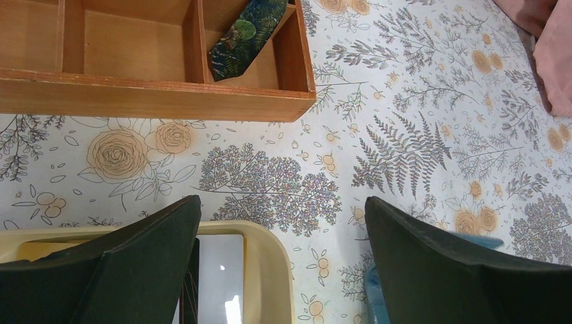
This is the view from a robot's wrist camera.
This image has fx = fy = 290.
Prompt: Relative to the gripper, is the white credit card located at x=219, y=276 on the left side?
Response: yep

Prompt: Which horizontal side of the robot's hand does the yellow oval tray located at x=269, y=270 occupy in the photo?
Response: left

